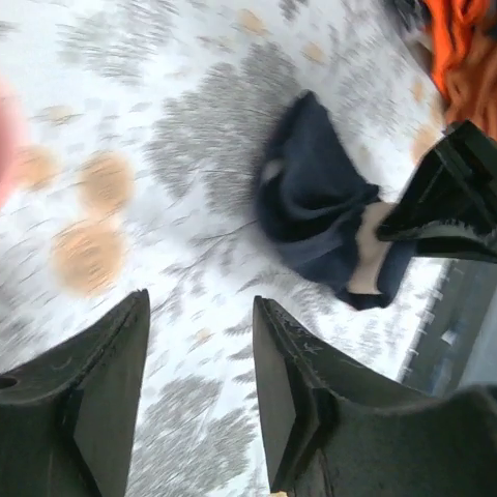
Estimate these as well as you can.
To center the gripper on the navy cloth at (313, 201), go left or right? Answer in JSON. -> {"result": "right"}
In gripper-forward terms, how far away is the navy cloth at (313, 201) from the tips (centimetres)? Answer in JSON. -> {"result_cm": 15}
